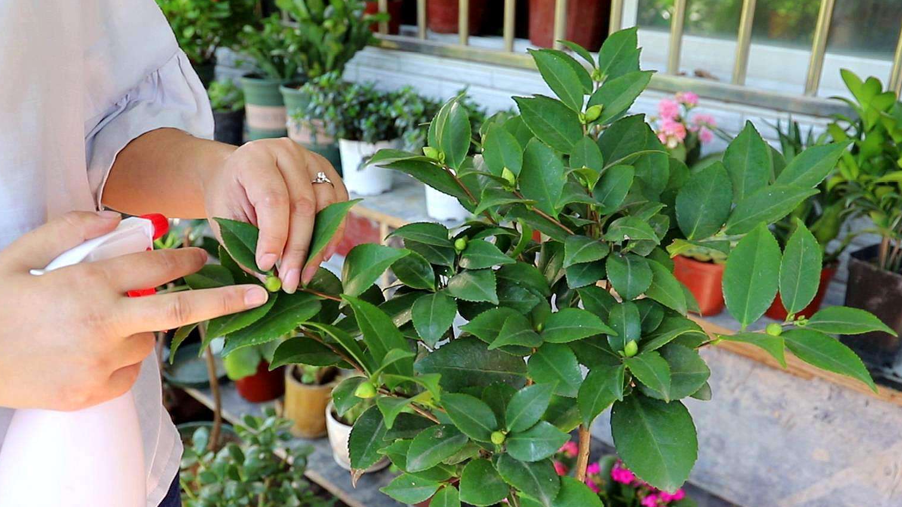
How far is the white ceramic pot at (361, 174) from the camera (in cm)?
188.4
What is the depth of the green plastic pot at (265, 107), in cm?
213.5
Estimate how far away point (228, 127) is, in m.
2.27
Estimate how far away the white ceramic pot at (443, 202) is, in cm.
168.5
